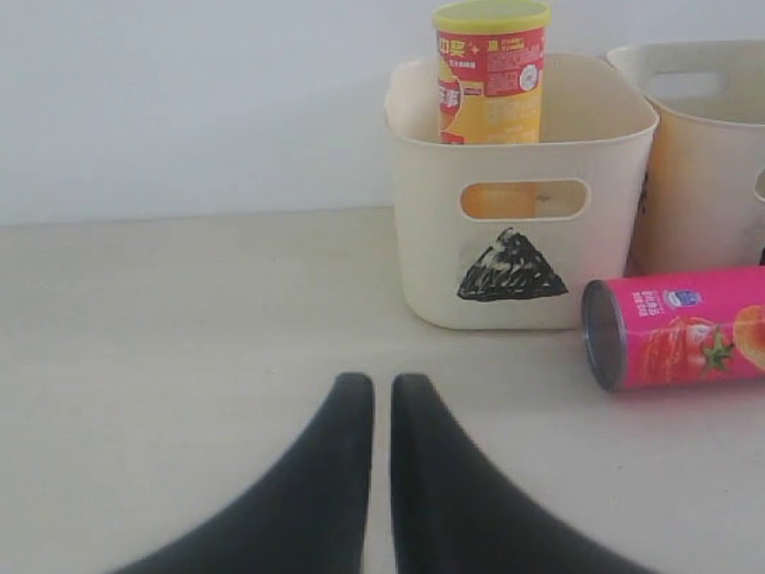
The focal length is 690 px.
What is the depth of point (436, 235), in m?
0.450
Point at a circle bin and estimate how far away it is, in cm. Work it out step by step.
Position in the image: (512, 266)
Edges: (394, 191), (639, 191)
Apparent size = 639 - 394 = 245 px
Actual size: about 15.8 cm
Depth = focal length * actual size / apparent size = 690 * 15.8 / 245 = 44.5 cm
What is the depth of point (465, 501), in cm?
7.3
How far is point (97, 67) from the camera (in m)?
0.616
